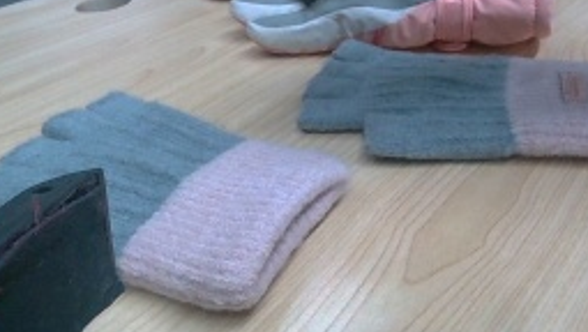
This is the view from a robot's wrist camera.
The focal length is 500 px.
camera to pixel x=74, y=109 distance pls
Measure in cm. Around 26.4 cm
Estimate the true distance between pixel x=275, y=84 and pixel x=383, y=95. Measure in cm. Around 7.3 cm
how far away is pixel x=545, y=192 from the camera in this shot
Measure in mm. Around 198 mm
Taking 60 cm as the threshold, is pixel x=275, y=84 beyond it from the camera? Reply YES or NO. NO
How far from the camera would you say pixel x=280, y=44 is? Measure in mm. Around 317 mm
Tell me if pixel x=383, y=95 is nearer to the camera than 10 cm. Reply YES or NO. NO
